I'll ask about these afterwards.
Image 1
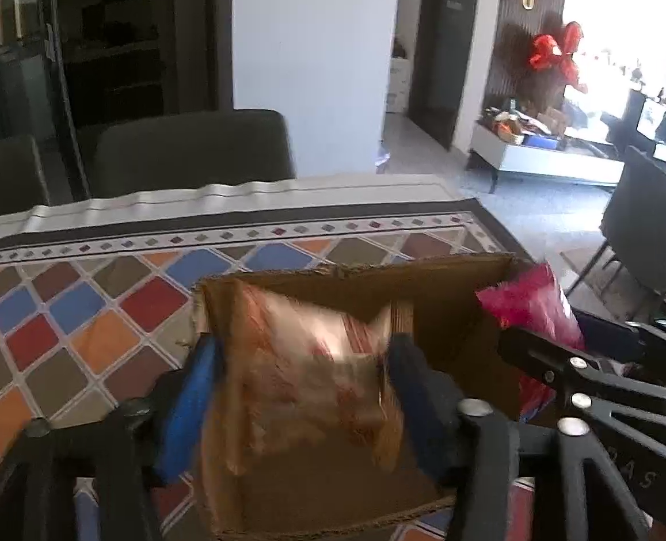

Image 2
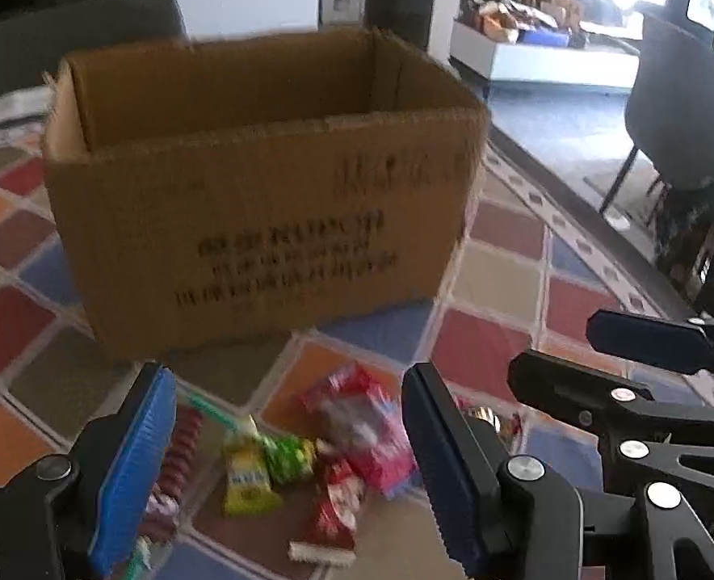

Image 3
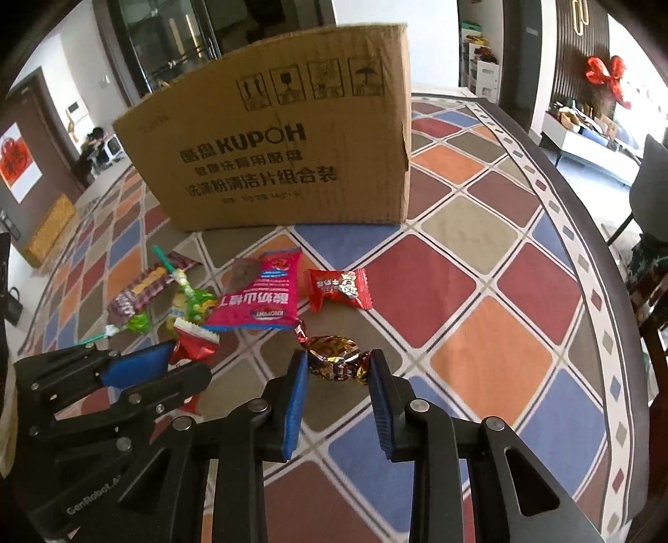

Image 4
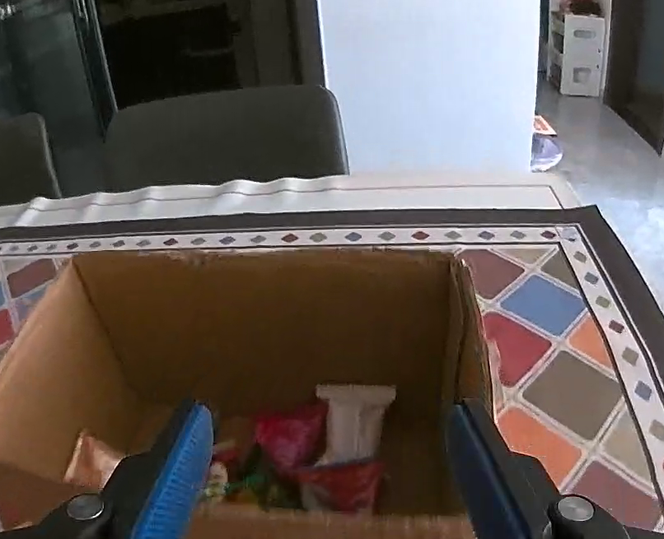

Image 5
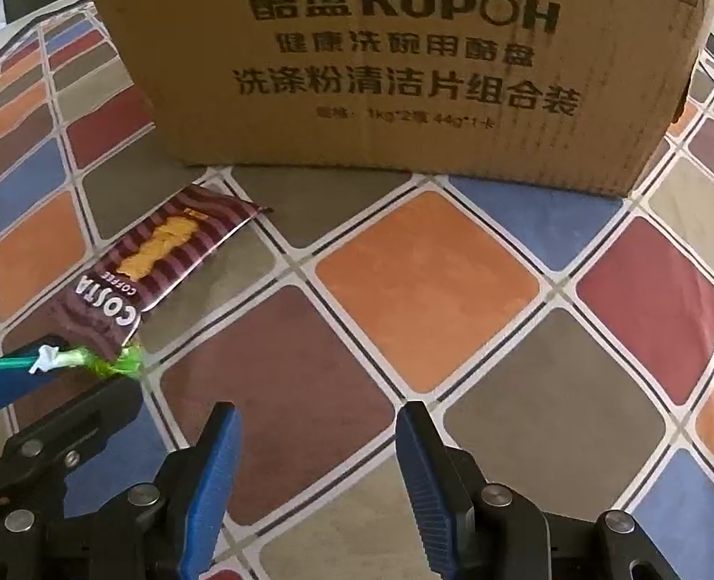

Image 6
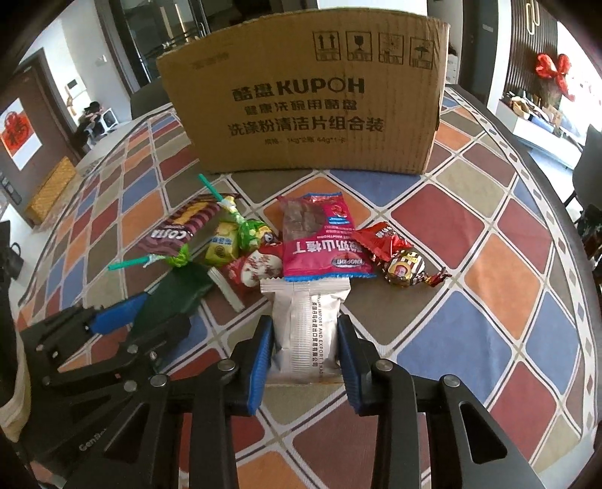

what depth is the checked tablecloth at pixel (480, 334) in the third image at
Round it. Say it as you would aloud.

Fourteen centimetres.

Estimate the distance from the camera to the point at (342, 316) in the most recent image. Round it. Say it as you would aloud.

Eleven centimetres.

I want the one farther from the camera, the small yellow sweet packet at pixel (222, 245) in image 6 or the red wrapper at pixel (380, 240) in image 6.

The small yellow sweet packet.

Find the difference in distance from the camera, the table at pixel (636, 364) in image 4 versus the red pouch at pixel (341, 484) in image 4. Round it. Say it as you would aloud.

Eight centimetres.

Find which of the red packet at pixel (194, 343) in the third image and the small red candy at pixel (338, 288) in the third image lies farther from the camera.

The small red candy.

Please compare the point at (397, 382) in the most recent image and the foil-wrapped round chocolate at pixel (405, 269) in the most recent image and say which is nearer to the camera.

The point at (397, 382) in the most recent image.

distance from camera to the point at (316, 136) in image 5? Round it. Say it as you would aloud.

Eighteen centimetres.

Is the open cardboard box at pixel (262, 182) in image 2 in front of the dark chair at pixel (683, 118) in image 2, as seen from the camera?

Yes.

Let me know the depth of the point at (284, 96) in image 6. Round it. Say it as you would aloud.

Fourteen centimetres.

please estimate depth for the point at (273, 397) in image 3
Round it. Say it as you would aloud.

Nine centimetres.

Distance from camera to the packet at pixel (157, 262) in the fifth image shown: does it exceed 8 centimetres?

Yes.

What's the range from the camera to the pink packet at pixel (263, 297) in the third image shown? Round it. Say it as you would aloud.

Fourteen centimetres.

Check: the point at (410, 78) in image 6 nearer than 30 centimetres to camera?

Yes.

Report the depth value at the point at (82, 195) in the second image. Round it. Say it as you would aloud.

Nineteen centimetres.

